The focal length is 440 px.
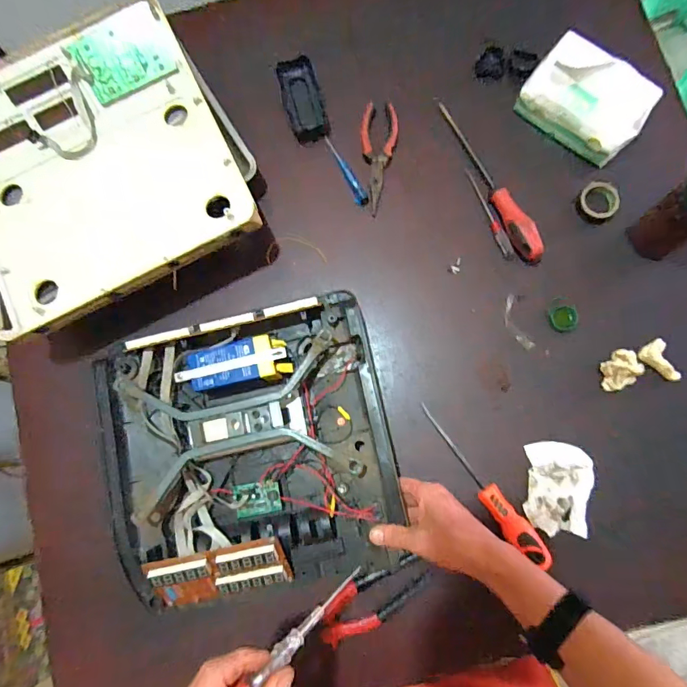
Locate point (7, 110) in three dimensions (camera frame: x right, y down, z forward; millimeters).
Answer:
(-448, -307, 614)

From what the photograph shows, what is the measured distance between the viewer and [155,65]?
0.612 meters

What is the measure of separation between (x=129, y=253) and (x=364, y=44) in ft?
1.478

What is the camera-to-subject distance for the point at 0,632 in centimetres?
99.7

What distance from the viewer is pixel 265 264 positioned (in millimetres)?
606

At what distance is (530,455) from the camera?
0.521m

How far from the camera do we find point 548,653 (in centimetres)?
35.3

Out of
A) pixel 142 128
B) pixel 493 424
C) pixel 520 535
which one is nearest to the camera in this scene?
pixel 520 535

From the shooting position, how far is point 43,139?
61.4cm

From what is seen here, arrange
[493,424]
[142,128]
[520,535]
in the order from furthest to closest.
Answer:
[142,128] > [493,424] > [520,535]

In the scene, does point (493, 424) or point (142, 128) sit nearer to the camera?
point (493, 424)

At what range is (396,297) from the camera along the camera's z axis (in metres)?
0.574

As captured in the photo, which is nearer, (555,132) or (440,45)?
(555,132)

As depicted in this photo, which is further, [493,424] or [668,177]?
[668,177]

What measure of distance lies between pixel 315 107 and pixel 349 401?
420mm

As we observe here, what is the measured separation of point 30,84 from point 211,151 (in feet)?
0.850

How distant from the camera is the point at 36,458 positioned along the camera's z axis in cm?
56.7

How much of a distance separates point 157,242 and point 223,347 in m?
0.180

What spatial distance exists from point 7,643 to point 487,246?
1371mm

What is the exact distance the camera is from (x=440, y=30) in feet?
2.096

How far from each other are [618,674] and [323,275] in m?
0.498

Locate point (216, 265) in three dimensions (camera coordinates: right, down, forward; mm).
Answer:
(-169, -101, 595)

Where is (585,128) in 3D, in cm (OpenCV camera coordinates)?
(30.2, -26.5, 55.8)
